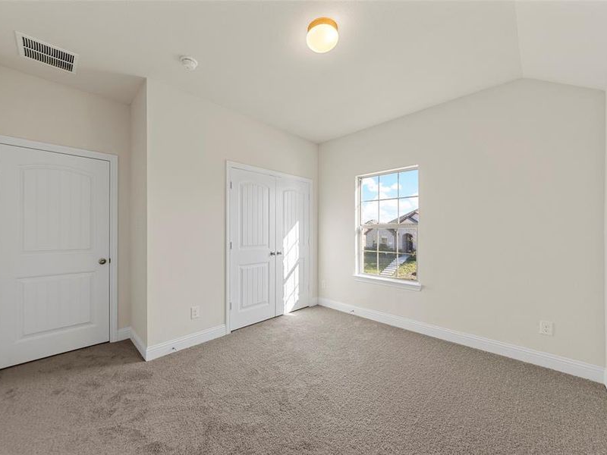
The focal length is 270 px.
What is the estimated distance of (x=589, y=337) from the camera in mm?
2281

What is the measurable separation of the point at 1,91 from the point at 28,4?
1.08 m

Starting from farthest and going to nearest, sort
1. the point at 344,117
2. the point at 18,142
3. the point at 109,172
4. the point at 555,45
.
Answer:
the point at 344,117 → the point at 109,172 → the point at 18,142 → the point at 555,45

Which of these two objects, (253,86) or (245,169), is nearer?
(253,86)

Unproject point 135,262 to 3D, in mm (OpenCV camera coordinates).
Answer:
(-1774, 364, 2794)

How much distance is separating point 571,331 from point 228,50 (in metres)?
3.65

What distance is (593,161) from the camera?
7.44 ft

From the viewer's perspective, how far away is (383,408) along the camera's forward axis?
1883mm

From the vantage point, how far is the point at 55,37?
194cm

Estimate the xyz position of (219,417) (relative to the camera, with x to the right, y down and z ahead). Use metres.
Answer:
(-0.55, 1.25, 1.76)

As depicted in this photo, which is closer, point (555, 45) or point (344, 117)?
point (555, 45)

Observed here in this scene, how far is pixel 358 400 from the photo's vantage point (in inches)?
77.6

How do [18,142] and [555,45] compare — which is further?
[18,142]

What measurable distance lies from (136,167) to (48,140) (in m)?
0.76

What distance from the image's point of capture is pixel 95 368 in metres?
2.31

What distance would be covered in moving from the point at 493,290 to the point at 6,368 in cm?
450

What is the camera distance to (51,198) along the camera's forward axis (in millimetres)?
2504

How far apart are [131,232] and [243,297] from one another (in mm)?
1457

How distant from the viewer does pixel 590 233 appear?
2.28 m

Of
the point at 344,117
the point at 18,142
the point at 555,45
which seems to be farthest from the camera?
the point at 344,117

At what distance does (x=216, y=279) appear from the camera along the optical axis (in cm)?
302

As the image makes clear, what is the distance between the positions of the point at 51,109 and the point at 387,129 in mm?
3641

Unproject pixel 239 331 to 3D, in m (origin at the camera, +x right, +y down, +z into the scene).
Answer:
(-0.77, 1.23, 3.18)
